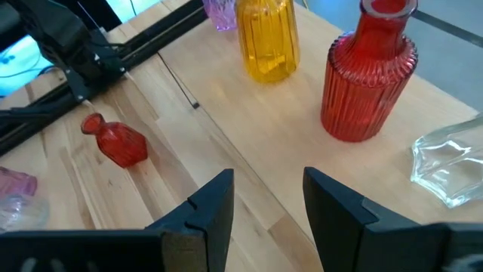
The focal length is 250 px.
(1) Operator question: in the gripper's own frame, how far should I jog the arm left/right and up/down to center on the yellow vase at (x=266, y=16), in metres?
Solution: right: 0.007 m and up: 0.080 m
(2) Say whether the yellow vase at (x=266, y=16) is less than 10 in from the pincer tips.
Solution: yep
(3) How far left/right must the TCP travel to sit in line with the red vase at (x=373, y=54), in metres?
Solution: right: 0.072 m
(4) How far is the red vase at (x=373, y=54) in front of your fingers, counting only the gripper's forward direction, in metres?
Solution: 0.072 m
